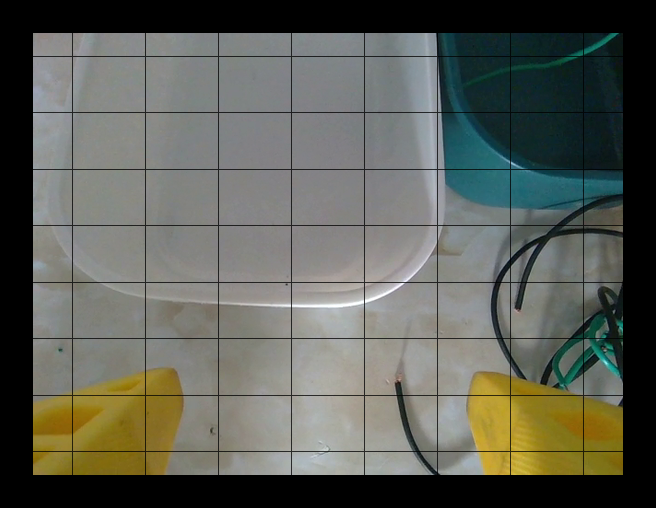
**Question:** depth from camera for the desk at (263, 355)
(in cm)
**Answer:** 19.4 centimetres

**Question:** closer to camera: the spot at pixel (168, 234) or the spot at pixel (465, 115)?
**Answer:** the spot at pixel (465, 115)

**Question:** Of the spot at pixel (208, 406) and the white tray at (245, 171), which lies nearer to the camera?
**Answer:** the spot at pixel (208, 406)

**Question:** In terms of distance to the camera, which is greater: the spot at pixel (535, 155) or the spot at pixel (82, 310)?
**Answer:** the spot at pixel (535, 155)

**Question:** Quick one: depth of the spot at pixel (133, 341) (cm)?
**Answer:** 19.1 centimetres

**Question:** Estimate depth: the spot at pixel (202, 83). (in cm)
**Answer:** 23.1 centimetres

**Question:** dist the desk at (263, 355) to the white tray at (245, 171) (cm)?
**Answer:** 10.8 centimetres

